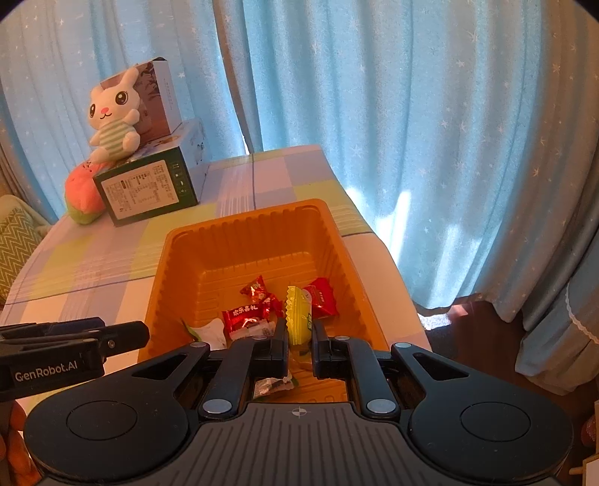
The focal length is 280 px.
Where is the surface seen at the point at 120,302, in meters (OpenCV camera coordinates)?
(-0.263, 0.064, 0.354)

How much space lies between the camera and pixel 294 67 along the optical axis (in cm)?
60.1

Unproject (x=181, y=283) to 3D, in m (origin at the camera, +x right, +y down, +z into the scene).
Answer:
(-0.143, 0.030, 0.323)

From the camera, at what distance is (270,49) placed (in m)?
0.584

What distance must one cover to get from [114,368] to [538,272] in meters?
1.264

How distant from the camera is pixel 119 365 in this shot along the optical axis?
278 millimetres

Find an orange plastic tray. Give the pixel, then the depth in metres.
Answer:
(180, 239), 0.348 metres

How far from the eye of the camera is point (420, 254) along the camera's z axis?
926 mm

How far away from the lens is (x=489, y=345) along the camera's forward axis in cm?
96.0

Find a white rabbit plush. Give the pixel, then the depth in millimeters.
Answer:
(112, 116), 398 millimeters

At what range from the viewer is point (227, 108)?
62.7cm

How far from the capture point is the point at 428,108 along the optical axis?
23.94 inches

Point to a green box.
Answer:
(146, 191)

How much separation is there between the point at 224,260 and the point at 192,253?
44 mm

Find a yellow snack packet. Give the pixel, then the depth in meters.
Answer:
[298, 314], 0.125 meters

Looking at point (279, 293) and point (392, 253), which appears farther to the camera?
point (392, 253)

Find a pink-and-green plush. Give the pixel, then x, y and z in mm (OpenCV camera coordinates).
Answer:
(84, 198), at (-469, -133, 478)

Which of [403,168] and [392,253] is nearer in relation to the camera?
[403,168]

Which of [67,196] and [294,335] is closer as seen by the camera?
[294,335]

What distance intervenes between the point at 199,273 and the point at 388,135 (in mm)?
584

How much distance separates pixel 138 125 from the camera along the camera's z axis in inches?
18.60

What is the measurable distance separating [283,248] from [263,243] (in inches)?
1.10
